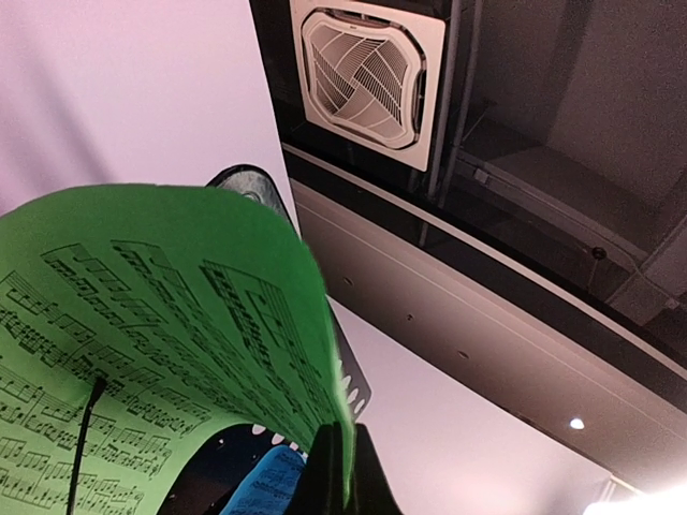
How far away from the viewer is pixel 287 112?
299.0 cm

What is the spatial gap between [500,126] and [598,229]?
98.9 centimetres

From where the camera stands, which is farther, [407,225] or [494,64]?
[407,225]

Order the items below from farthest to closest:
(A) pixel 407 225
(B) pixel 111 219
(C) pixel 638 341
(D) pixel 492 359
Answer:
(D) pixel 492 359 → (A) pixel 407 225 → (C) pixel 638 341 → (B) pixel 111 219

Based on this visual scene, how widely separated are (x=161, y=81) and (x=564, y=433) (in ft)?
13.610

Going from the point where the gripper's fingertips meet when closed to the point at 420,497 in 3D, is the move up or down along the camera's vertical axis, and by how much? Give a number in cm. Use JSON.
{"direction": "down", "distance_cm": 54.2}

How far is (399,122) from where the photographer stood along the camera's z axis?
6.184 feet

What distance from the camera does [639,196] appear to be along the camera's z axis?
1.888 m

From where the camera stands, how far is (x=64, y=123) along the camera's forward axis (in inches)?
12.68

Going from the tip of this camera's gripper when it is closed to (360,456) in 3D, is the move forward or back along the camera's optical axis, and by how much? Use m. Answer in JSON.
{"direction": "back", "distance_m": 0.020}

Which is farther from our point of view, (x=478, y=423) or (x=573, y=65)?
(x=573, y=65)

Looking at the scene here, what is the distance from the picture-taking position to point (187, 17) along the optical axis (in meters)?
0.375

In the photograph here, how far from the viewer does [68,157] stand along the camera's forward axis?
34.6cm

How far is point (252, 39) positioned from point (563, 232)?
2418 millimetres

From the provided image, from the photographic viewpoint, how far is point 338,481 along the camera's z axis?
6.7 cm

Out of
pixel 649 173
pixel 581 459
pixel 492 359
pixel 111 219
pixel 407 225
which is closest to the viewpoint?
pixel 111 219

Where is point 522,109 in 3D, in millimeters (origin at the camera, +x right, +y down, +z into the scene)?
(1220, -961, 2126)

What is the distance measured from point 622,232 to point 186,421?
8.114 feet

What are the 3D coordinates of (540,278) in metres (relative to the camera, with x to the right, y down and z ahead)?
(1.140, 0.144, 1.875)

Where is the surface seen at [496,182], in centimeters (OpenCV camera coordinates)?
(101.2, -45.6, 220.5)

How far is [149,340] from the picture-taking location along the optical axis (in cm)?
12.3

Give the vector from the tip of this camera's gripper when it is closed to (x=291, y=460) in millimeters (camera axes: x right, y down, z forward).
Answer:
(-53, 171, 254)

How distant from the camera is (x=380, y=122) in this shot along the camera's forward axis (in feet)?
6.496

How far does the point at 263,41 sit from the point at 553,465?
379.1cm

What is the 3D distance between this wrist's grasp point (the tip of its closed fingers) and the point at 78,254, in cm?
9.5

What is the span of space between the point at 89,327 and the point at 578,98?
2.498 m

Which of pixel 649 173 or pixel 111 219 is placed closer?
pixel 111 219
